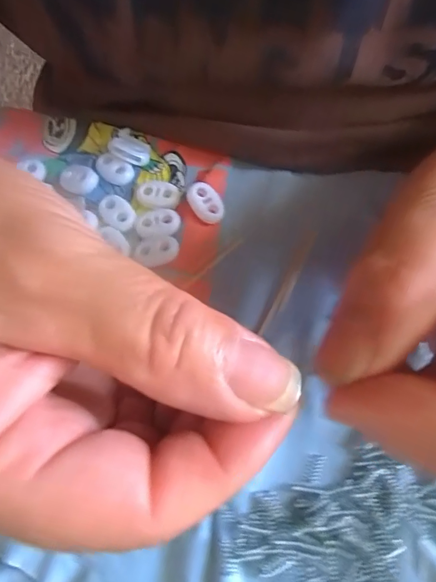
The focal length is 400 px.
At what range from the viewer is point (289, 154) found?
0.699 feet

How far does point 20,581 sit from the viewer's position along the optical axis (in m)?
0.146

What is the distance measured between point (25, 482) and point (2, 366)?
21 millimetres

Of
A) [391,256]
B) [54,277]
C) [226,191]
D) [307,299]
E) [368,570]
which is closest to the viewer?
[54,277]

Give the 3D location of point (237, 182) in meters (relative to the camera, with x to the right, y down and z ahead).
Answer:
(0.011, -0.057, 0.216)

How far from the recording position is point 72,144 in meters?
0.226

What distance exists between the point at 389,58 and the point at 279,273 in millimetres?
96

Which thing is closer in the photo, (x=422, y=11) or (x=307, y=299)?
(x=422, y=11)

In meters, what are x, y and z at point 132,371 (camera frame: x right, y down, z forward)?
(-0.016, 0.015, 0.074)

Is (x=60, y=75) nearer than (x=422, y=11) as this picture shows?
No

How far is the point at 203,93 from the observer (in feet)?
0.605

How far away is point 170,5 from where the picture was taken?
15.7 cm

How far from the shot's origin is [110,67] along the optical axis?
0.632 ft

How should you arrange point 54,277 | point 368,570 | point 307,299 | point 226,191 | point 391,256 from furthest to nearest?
1. point 226,191
2. point 307,299
3. point 368,570
4. point 391,256
5. point 54,277

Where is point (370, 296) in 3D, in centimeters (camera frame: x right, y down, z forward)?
(3.5, 0.1, 9.3)

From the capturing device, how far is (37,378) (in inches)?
2.94

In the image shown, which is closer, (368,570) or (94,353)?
(94,353)

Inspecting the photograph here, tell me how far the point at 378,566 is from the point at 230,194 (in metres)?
0.176

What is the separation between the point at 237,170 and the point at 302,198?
38 mm

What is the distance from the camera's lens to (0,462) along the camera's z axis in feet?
0.215

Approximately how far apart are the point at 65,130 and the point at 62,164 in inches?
0.83

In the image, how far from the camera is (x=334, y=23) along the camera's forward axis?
0.152 m
